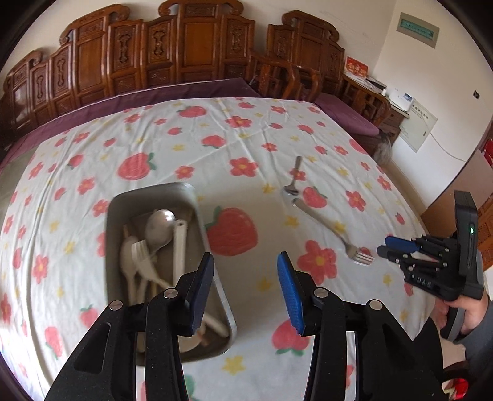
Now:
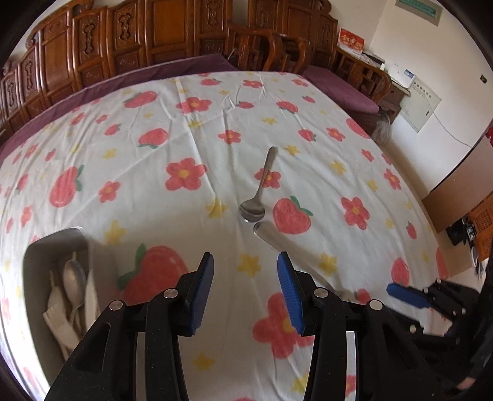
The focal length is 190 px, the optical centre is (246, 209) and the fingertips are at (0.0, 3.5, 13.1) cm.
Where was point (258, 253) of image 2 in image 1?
[297, 216]
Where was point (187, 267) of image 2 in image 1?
[252, 220]
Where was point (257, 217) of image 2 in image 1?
[293, 195]
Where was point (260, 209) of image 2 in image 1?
[295, 191]
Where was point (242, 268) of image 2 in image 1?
[288, 223]
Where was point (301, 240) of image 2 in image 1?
[321, 211]
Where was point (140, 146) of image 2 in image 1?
[205, 146]
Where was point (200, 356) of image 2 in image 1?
[263, 279]
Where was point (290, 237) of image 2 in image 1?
[314, 209]
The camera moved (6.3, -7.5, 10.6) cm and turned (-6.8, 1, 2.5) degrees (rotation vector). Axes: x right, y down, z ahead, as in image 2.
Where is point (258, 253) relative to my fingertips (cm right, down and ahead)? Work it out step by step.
In image 1: (297, 216)
Lens distortion: small
Without the rotation = (297, 216) rotated by (6.8, -1, -2.5) degrees = (293, 191)
Disparity in y = 191 − 253 = -62 px
Pixels from centre = 191 − 209 = -18 px
Depth = (focal length × move down − pixels from centre × move ahead) / disparity = (190 × (-7.5) − (-18) × 10.6) / (-62) = (-1425 − (-190.8)) / (-62) = -1234.2 / (-62) = 19.9 cm
Right of the camera ≈ 1.4 cm
Down from the camera ≈ 4.6 cm
Offset = (right, down, depth) − fingertips = (1.4, 4.6, 19.9) − (0.0, 3.5, 13.1) = (1.4, 1.1, 6.8) cm
Between the fingers? no
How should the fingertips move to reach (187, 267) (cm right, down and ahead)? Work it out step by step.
In image 1: (252, 220)
Lens distortion: small
Without the rotation = (252, 220) rotated by (6.8, -1, -2.5) degrees = (249, 197)
Disparity in y = 197 − 267 = -70 px
Pixels from centre = 197 − 209 = -12 px
Depth = (focal length × move down − pixels from centre × move ahead) / disparity = (190 × (-7.5) − (-12) × 10.6) / (-70) = (-1425 − (-127.2)) / (-70) = -1297.8 / (-70) = 18.5 cm
Right of the camera ≈ -6.1 cm
Down from the camera ≈ 5.9 cm
Offset = (right, down, depth) − fingertips = (-6.1, 5.9, 18.5) − (0.0, 3.5, 13.1) = (-6.1, 2.4, 5.4) cm
Between the fingers? no
